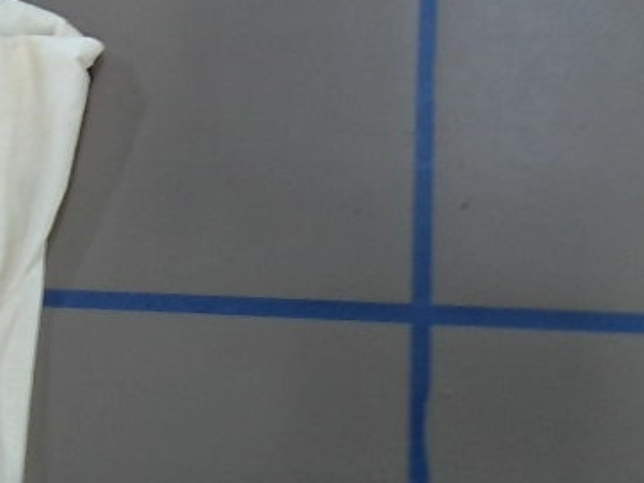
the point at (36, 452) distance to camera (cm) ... 41.2
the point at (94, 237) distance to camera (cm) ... 43.9
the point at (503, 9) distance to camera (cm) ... 44.6
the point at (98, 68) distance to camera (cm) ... 46.6
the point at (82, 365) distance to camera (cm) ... 42.1
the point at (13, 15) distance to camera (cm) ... 47.4
